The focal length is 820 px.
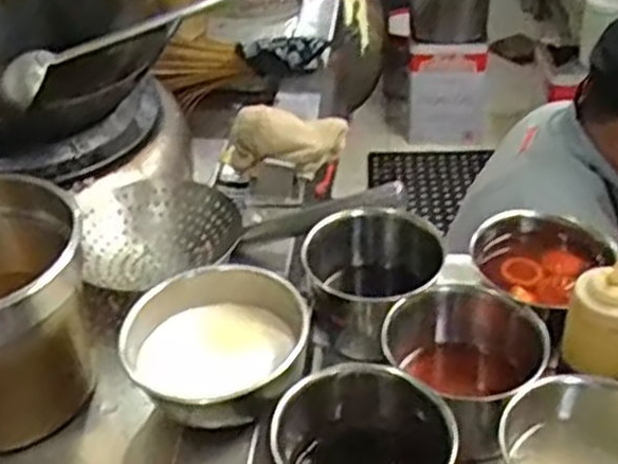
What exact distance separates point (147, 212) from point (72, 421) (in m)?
0.33

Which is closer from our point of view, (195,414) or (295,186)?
(195,414)

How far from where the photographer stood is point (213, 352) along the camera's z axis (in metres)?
0.83

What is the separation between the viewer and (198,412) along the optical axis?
0.79 meters

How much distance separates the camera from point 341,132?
112.2 cm

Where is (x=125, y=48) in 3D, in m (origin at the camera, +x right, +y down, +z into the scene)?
(-0.246, -0.246, 1.090)

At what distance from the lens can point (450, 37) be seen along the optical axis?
2102mm

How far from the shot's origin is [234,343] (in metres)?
0.84

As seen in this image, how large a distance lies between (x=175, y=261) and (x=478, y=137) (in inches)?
61.96

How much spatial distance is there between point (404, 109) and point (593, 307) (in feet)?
5.68

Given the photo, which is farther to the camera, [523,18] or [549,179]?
[523,18]

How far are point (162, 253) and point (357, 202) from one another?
0.27m

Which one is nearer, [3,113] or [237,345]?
[237,345]

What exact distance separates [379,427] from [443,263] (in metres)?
0.24

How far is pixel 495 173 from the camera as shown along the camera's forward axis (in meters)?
1.16

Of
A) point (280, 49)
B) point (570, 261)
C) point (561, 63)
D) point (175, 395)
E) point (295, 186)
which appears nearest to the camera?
point (175, 395)

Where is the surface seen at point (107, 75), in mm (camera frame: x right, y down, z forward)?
(-273, -212, 1105)

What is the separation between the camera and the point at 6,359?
0.78 meters

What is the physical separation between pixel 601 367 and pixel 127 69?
2.295 ft

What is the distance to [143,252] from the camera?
1.06m

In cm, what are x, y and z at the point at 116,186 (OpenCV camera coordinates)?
(-25.2, -5.9, 107.1)

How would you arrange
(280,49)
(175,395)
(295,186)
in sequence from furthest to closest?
(280,49) → (295,186) → (175,395)

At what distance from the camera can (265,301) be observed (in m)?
0.86
